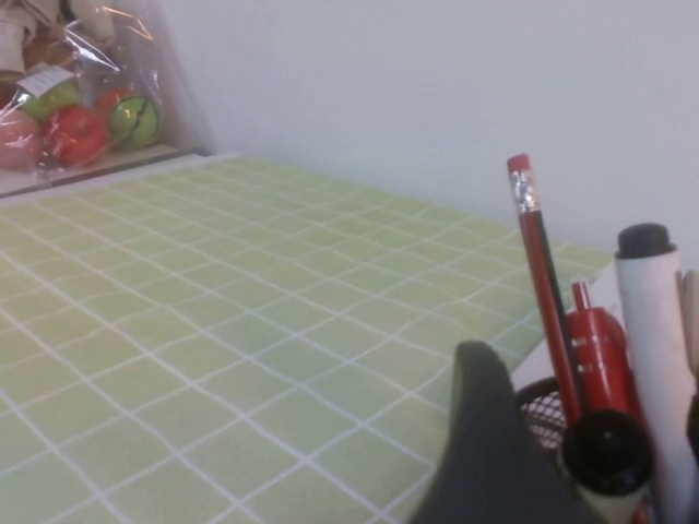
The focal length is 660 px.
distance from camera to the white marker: 18 cm.
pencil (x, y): <542, 284>
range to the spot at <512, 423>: 8 cm.
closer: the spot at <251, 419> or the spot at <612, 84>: The spot at <251, 419>.
